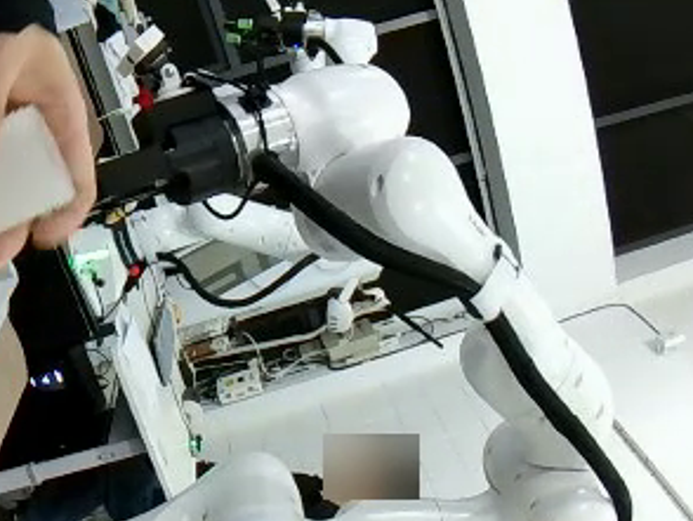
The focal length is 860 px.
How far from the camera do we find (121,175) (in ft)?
2.108

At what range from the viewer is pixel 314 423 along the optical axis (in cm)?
456.3

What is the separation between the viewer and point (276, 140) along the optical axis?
0.714 meters

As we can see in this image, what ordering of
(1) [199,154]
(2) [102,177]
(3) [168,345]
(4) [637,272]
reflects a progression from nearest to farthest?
(2) [102,177]
(1) [199,154]
(3) [168,345]
(4) [637,272]

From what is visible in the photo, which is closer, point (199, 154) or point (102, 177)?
point (102, 177)

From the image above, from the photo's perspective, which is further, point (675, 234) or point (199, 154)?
point (675, 234)

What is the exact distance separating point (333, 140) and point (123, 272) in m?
1.346

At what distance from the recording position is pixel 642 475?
3.444 metres

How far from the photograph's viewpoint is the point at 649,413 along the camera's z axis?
380.6 cm

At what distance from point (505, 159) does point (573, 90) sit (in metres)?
0.543

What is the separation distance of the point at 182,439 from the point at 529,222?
2.978 metres

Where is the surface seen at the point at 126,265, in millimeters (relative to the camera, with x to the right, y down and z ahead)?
(-520, 8, 1977)

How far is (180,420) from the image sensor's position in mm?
2381

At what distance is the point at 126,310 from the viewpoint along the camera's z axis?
2.112 m

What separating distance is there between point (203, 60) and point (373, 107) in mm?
4075

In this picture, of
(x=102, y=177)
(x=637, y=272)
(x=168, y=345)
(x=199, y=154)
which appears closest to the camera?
(x=102, y=177)

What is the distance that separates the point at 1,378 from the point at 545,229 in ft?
13.965

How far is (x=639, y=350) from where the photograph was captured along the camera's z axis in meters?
4.288

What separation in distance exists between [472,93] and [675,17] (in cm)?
129.0

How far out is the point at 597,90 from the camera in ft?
15.137

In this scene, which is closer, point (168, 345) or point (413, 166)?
point (413, 166)

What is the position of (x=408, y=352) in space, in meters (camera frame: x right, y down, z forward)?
(0.369, 0.526, 4.932)

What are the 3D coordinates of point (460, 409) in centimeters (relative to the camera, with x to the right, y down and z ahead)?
(59.8, 74.7, 431.7)
